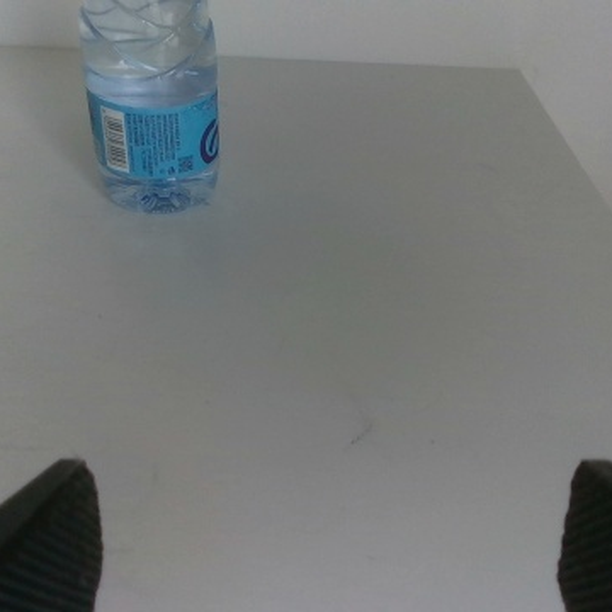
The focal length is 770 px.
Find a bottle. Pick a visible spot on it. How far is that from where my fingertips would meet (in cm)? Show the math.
Where the fingertips would meet: at (332, 517), depth ≈ 11.9 cm
Bottle: at (147, 36), depth ≈ 36.4 cm
Ahead = object depth - fingertip depth = 36.4 - 11.9 = 24.5 cm
Right of the fingertips ≈ -7.2 cm
Down from the fingertips ≈ -16.1 cm
Straight-line distance = √(ahead² + right² + down²) = √(24.5² + (-7.2)² + (-16.1)²) = 30.2 cm
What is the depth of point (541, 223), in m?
0.438
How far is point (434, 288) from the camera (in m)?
0.382
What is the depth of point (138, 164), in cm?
39.5
